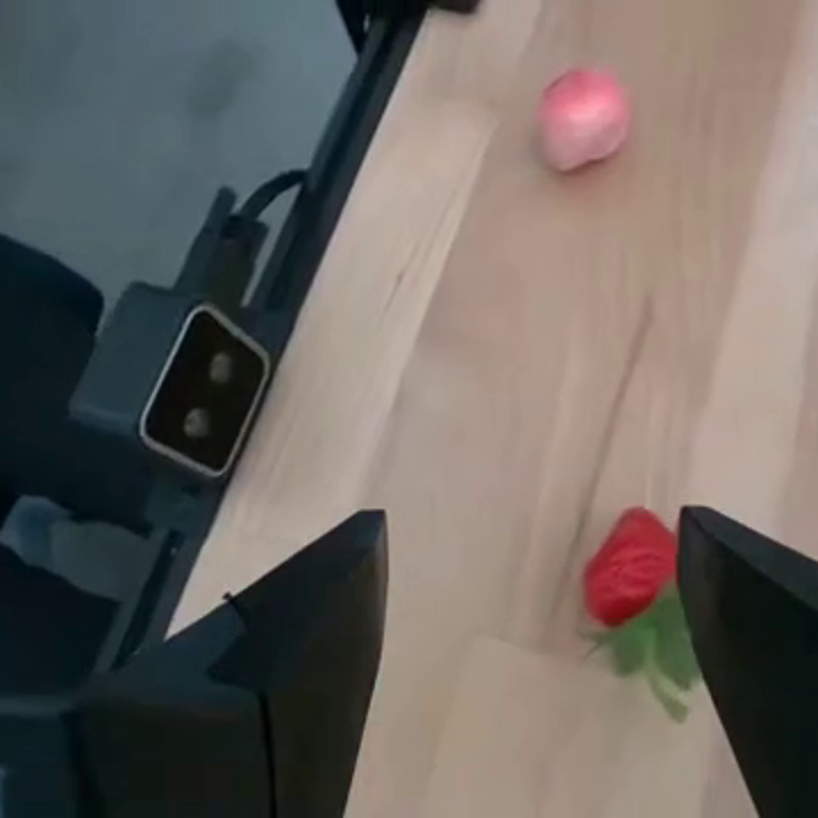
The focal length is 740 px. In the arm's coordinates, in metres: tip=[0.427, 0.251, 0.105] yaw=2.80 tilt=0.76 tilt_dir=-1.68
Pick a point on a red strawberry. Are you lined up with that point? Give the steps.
Red strawberry: pixel (630, 569)
Going straight down, the gripper lands at: (577, 615)
Offset right in the image ≈ 0.015 m
Offset up in the image ≈ 0.008 m
Image right, in the arm's axes = (cos(yaw), sin(yaw)) = (cos(2.80), sin(2.80)) = (-0.942, 0.335)
Image up, in the arm's axes = (-sin(yaw), cos(yaw)) = (-0.335, -0.942)
Move = offset right · image right + offset up · image up = 0.015 · (-0.942, 0.335) + 0.008 · (-0.335, -0.942) = (-0.017, -0.003) m
Target = tip + move = (0.427, 0.251) + (-0.017, -0.003) = (0.410, 0.248) m
Length of the move = √((-0.017)² + (-0.003)²) = 0.017 m
Lined up (within 0.02 m)? 0.017 < 0.02, so yes
